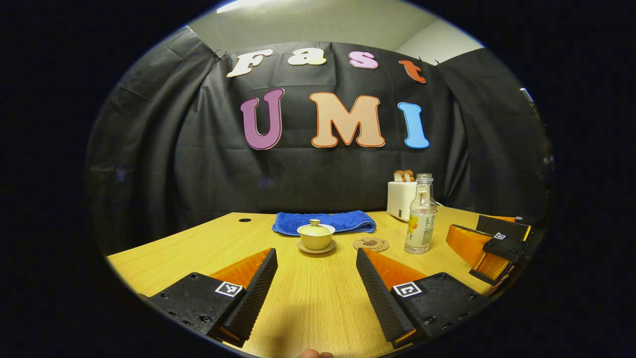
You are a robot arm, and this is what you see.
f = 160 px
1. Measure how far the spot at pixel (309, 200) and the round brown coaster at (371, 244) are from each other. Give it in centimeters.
~41.1 centimetres.
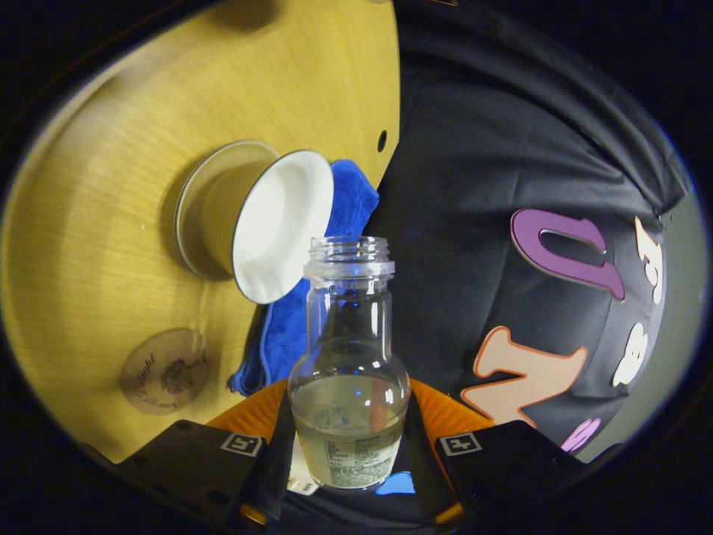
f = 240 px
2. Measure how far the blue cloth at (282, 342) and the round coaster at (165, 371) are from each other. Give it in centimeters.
~16.0 centimetres.
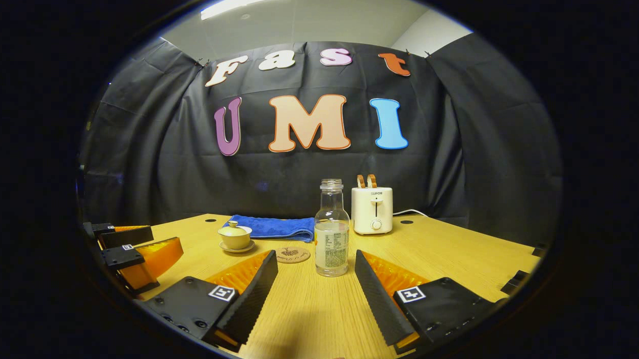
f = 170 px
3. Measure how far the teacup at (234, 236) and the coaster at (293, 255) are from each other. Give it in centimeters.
~15.4 centimetres.
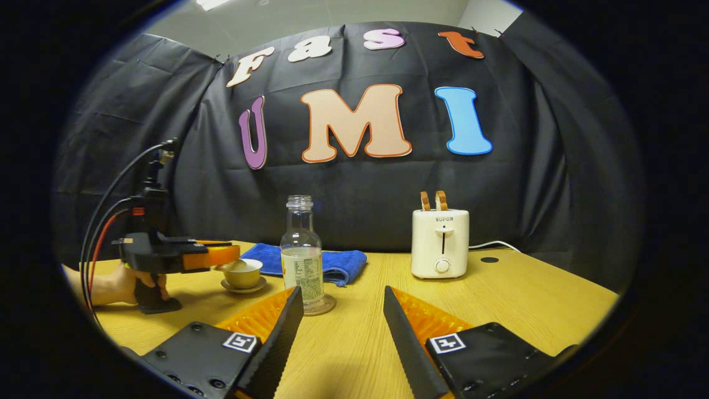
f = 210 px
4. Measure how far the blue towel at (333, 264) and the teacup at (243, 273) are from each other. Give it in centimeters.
~21.8 centimetres.
